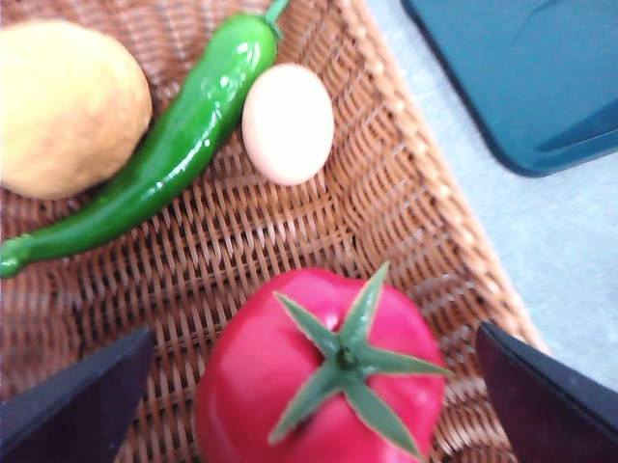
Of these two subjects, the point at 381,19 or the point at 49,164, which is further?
the point at 381,19

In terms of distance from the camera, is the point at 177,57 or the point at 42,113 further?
the point at 177,57

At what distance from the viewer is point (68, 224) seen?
0.168 metres

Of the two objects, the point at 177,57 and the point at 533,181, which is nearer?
the point at 177,57

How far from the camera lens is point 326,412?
0.122m

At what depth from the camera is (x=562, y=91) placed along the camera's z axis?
0.906 ft

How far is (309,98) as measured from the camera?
0.199 metres

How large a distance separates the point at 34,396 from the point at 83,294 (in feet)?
0.402

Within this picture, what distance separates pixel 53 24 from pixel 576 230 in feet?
0.889

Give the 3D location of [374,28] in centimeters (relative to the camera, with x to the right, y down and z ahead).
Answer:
(2.6, -9.4, 20.2)

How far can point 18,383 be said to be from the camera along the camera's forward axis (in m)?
0.157

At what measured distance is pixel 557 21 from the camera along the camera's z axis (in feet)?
0.982

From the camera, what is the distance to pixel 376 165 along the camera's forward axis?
198mm

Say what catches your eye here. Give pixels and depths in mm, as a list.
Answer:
- tomato (323, 381): 123 mm

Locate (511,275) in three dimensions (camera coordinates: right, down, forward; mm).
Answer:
(102, 23, 231)

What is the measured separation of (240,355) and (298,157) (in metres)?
0.100

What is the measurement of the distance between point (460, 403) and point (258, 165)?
0.135m

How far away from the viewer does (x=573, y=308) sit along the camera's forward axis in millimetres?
227
